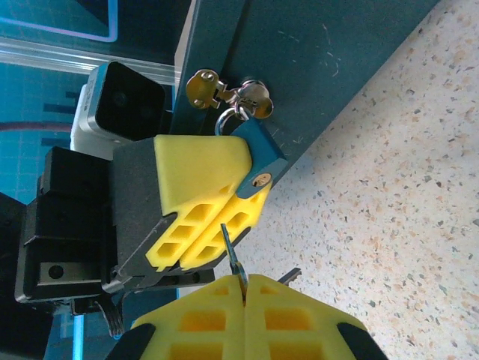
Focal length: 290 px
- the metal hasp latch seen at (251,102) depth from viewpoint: 12.5 cm
